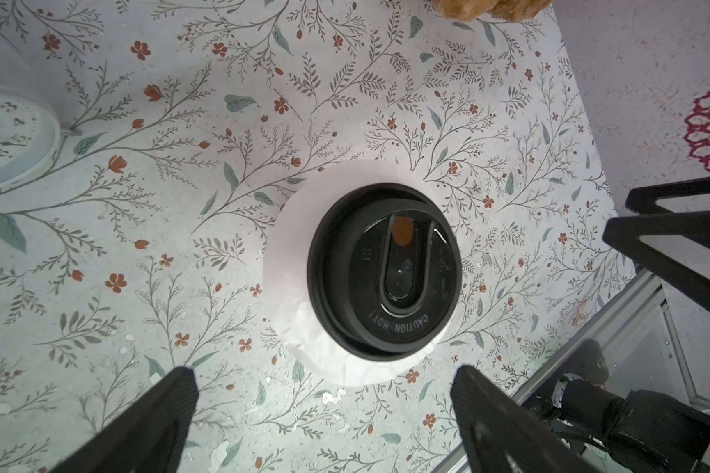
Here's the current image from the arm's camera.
Input: How far is the black round lid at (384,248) from my fingertips? Answer in a sentence.
Output: The fingertips are 6.0 cm from the black round lid.
Input: Specify the displacement of the fingertips to the white alarm clock, resolved along the gripper's left-right, up-down and forward-back axes. Answer in a sentence.
Output: Move the gripper 22.8 cm to the left, 6.2 cm up and 14.1 cm forward.
